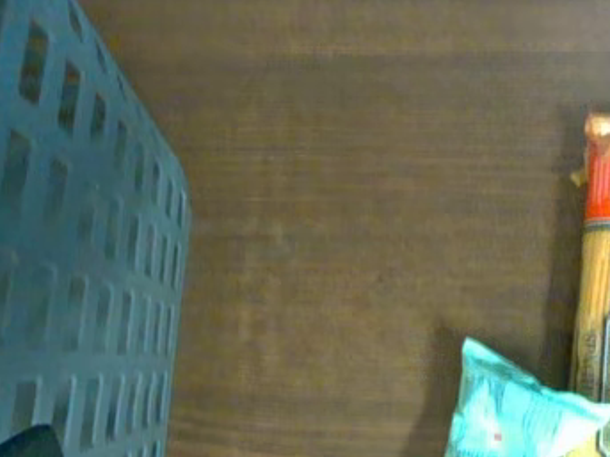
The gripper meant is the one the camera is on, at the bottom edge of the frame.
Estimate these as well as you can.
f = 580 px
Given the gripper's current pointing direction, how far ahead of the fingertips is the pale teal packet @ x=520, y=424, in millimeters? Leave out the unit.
166
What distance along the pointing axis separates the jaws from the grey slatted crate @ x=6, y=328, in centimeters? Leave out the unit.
7.3
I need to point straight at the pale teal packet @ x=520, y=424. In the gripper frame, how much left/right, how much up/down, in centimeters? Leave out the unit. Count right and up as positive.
8.9, -14.7
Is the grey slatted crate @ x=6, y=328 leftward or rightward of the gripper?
left
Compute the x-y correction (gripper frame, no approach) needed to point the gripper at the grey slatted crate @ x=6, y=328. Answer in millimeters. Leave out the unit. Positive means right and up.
-103, -24
